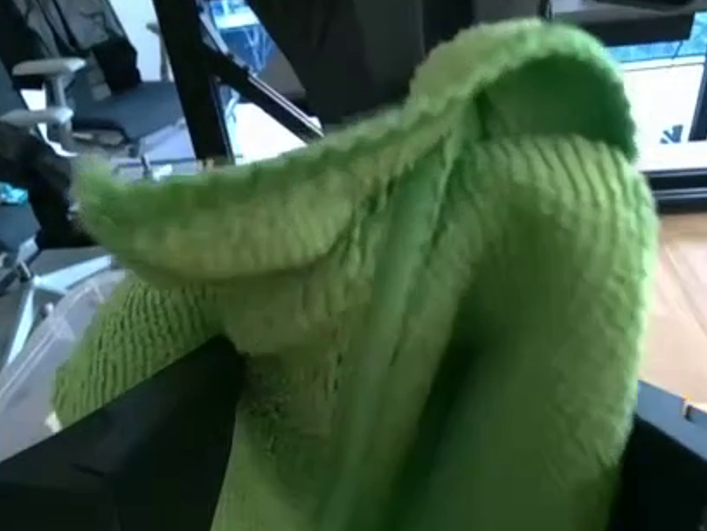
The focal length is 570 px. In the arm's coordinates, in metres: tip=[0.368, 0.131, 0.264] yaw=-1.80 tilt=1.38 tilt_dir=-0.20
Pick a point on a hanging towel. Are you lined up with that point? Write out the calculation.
Hanging towel: at (460, 297)
Spot straight below the gripper: (384, 359)
Error right in the picture ≈ 0.011 m
Error up in the picture ≈ -0.021 m, ignoring height (the point only appears above the landing spot because of the viewpoint)
Picture right, in the arm's axes = (cos(yaw), sin(yaw)) = (cos(-1.80), sin(-1.80)) = (-0.227, -0.974)
Picture up, in the arm's axes = (-sin(yaw), cos(yaw)) = (0.974, -0.227)
Move = error right × picture right + error up × picture up = 0.011 × (-0.227, -0.974) + (-0.021) × (0.974, -0.227) = (-0.023, -0.006) m
New position = tip + move = (0.368, 0.131) + (-0.023, -0.006) = (0.345, 0.125) m
Length of the move = √((-0.023)² + (-0.006)²) = 0.024 m
Lined up (within 0.02 m)? 0.024 ≥ 0.02, so no
